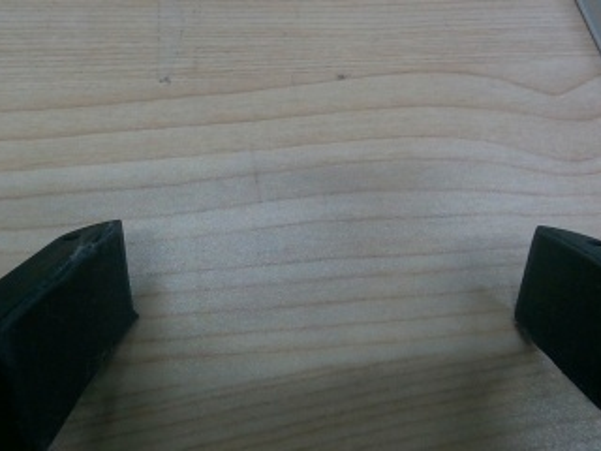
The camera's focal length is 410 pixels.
The depth of the spot at pixel [487, 286] is 103 mm.
Taking depth into account, the spot at pixel [47, 265] and the spot at pixel [487, 286] are 97 mm apart.
Measured from the camera, the spot at pixel [106, 166] is 113 mm away.
The spot at pixel [215, 108] and the spot at pixel [134, 32] are 44 mm apart.
